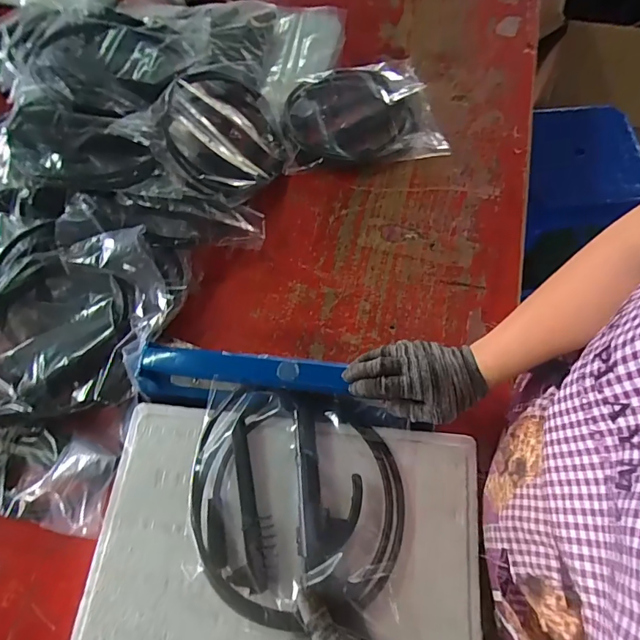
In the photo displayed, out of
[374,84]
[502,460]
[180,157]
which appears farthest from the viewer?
[374,84]

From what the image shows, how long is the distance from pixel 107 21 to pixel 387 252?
66.2cm

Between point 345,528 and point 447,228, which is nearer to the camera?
point 345,528

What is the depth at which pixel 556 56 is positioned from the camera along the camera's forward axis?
123.9 centimetres

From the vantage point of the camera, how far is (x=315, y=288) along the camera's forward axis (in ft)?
2.26

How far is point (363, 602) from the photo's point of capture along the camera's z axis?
1.463 feet

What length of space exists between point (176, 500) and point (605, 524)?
0.43 metres

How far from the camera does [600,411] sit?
280mm

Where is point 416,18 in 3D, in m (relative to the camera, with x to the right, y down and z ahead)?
(0.197, -0.617, 0.902)

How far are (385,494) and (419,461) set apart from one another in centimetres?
5.7

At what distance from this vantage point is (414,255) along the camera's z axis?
698mm

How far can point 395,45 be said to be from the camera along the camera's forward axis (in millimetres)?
876

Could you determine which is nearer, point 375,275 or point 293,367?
point 293,367

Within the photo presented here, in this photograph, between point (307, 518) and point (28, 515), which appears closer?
point (307, 518)

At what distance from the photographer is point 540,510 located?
0.38 meters

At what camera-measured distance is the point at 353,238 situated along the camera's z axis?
2.353ft

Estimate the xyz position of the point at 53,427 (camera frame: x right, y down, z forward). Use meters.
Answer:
(-0.357, 0.144, 0.590)

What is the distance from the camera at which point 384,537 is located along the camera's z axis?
46.6 cm

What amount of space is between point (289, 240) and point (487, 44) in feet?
1.92

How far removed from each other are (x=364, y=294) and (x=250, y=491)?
32.8cm

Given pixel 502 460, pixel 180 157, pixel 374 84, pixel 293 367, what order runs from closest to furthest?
pixel 502 460, pixel 293 367, pixel 180 157, pixel 374 84

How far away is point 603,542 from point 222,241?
58.1 centimetres

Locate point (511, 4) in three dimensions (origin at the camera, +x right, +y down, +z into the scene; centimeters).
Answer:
(40.2, -66.4, 92.6)
